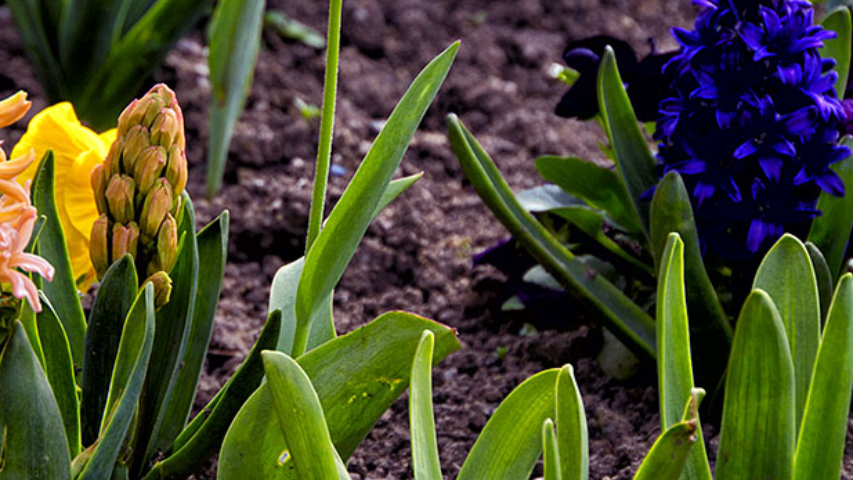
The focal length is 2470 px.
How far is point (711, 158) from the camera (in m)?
0.854
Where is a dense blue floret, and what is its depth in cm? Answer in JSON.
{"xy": [751, 114], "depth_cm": 84.1}
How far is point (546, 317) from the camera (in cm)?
92.1
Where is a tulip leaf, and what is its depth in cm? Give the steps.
Location: (361, 204)
Edge pixels: (292, 350), (455, 43)
Apparent span = √((455 − 292)² + (350 − 43)²) = 348 px
Physical span ≈ 10.8 cm
Depth = focal length × physical span ÷ apparent span = 2470 × 10.8 ÷ 348 = 76.7 cm
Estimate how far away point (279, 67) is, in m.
1.122
